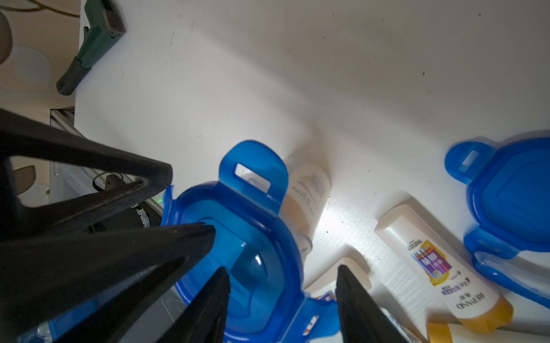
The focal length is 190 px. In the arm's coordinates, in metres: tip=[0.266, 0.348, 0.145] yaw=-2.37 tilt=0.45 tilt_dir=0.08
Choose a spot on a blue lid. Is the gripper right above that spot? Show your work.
Blue lid: pixel (255, 249)
Spot straight below the gripper: (280, 277)
Offset right in the picture ≈ -0.011 m
Offset up in the picture ≈ 0.015 m
Picture right, in the arm's axes = (cos(yaw), sin(yaw)) = (cos(-2.37), sin(-2.37)) = (-0.717, -0.697)
Picture up, in the arm's axes = (-sin(yaw), cos(yaw)) = (0.697, -0.717)
Move = offset right × picture right + offset up × picture up = -0.011 × (-0.717, -0.697) + 0.015 × (0.697, -0.717) = (0.018, -0.003) m
New position = tip + move = (0.266, 0.348) + (0.018, -0.003) = (0.284, 0.345) m
Length of the move = √(0.018² + (-0.003)²) = 0.018 m
Lined up (within 0.02 m)? 0.018 < 0.02, so yes
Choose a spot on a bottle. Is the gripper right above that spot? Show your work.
Bottle: pixel (476, 303)
Spot straight below the gripper: (280, 277)
Offset right in the picture ≈ 0.136 m
Offset up in the picture ≈ -0.070 m
Picture right, in the arm's axes = (cos(yaw), sin(yaw)) = (cos(-2.37), sin(-2.37)) = (-0.717, -0.697)
Picture up, in the arm's axes = (-sin(yaw), cos(yaw)) = (0.697, -0.717)
Move = offset right × picture right + offset up × picture up = 0.136 × (-0.717, -0.697) + (-0.070) × (0.697, -0.717) = (-0.146, -0.045) m
New position = tip + move = (0.266, 0.348) + (-0.146, -0.045) = (0.120, 0.303) m
Length of the move = √((-0.146)² + (-0.045)²) = 0.153 m
Lined up (within 0.02 m)? 0.153 ≥ 0.02, so no
